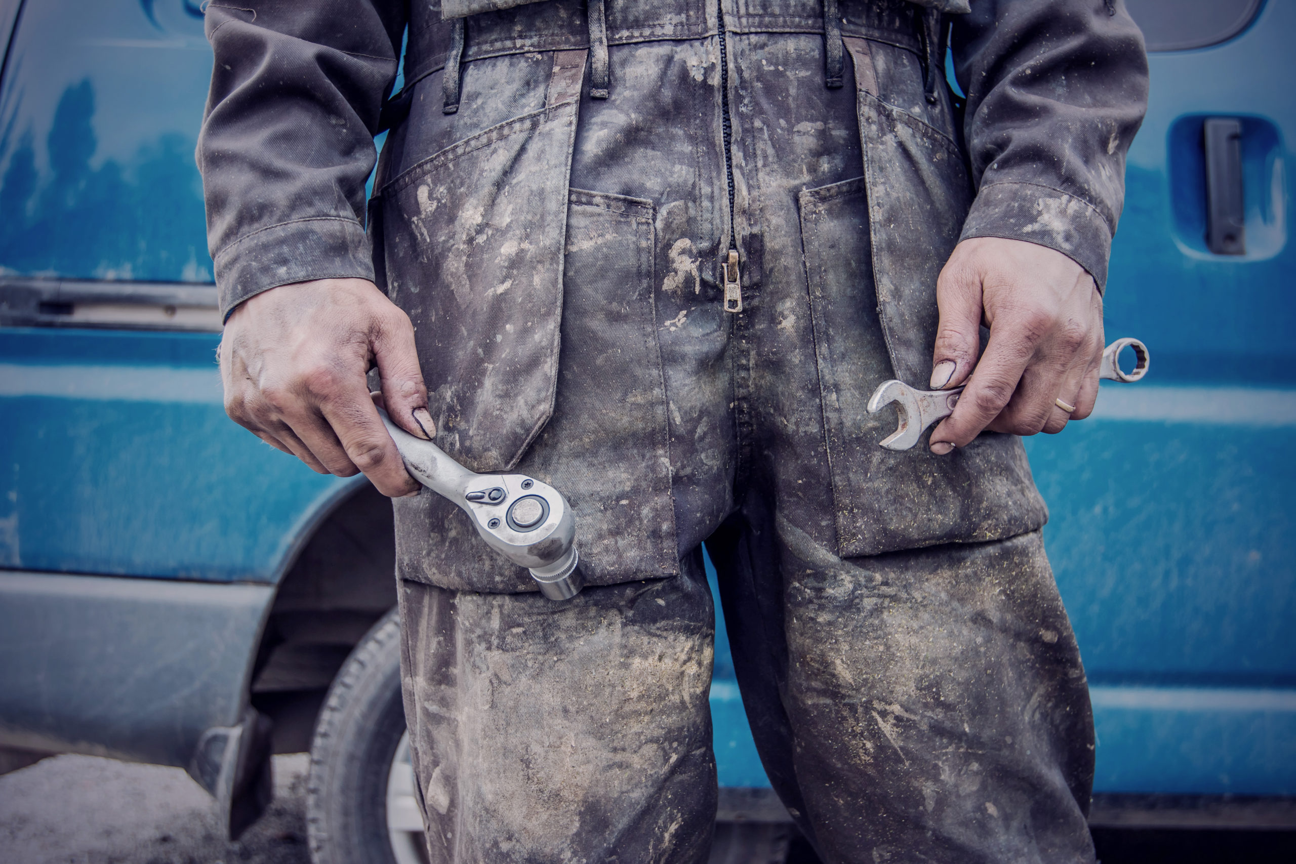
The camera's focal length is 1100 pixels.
The strap loop seen at (452,69) width? (Unit: centimetres)

1.1

how long the strap loop seen at (452,69) is? (Unit: centimetres)

6.6

Judging true size rather than image size, which is larger, the belt loop seen at (931,52) or the jacket cuff seen at (290,258)?

jacket cuff

I'm trying to tell which is farther from the camera, the jacket cuff seen at (290,258) or the belt loop seen at (931,52).

belt loop

